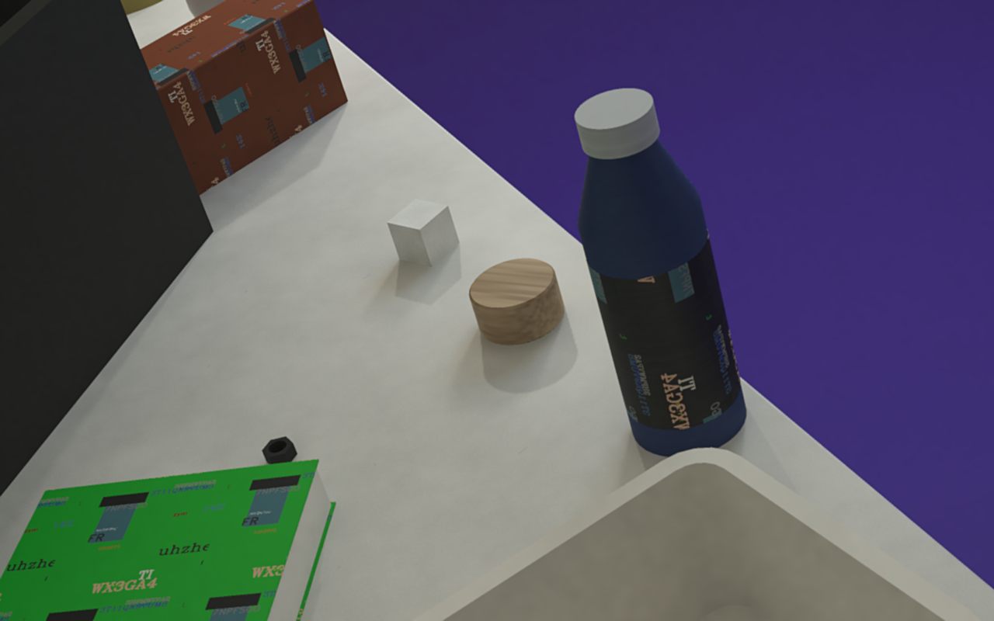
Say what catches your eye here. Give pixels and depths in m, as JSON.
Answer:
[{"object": "nut", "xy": [279, 451], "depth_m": 0.786}, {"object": "bottle", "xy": [655, 281], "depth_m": 0.664}]

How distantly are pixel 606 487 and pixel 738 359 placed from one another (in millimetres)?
1115

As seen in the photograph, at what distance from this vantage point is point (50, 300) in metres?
0.847

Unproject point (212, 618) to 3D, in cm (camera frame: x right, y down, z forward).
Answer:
(-10.9, 11.8, 66.5)

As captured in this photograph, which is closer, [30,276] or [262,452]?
[262,452]

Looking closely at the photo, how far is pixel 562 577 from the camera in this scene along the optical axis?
0.585 metres

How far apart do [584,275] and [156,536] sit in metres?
0.249

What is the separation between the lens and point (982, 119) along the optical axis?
2.073 metres

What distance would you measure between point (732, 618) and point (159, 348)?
0.378 m

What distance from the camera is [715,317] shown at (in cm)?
68.7

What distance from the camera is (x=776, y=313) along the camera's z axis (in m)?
1.856

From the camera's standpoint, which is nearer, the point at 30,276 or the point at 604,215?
the point at 604,215

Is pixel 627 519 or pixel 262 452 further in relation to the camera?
pixel 262 452

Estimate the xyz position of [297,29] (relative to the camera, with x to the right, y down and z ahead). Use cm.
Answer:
(-11.8, -16.7, 103.1)

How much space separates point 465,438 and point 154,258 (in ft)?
0.823

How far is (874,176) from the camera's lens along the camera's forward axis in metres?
2.028

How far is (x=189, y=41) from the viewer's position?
1026 millimetres

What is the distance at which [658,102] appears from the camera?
2.312 metres
